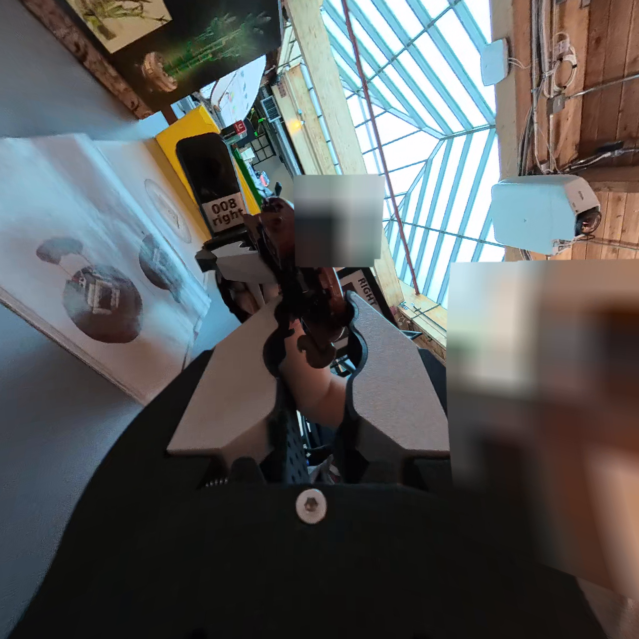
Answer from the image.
Along the camera's viewing axis, the spot at pixel [638, 76] is one thousand seven hundred ninety-five millimetres out.
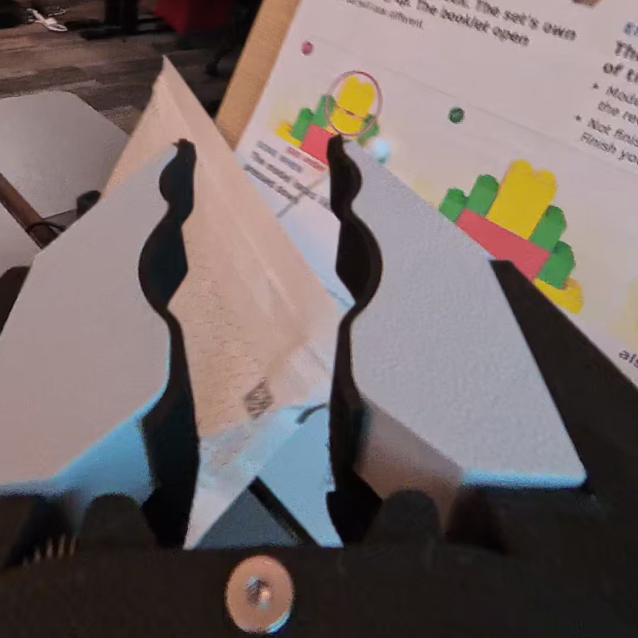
Along the camera's viewing axis, the spot at pixel [458, 207] is two hundred thirty-two millimetres out.
